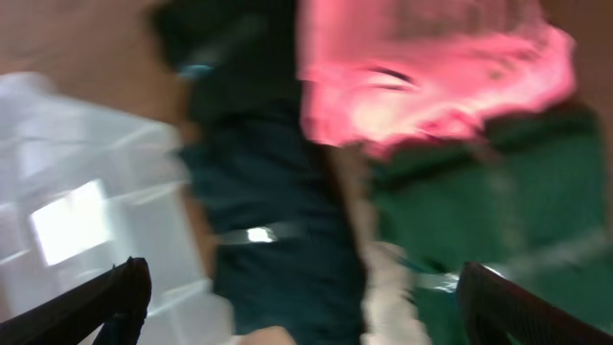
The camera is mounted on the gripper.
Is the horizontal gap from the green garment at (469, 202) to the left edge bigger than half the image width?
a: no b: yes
b: yes
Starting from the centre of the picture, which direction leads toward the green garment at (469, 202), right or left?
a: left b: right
b: right
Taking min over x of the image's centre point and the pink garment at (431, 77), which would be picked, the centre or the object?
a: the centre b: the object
a: the centre
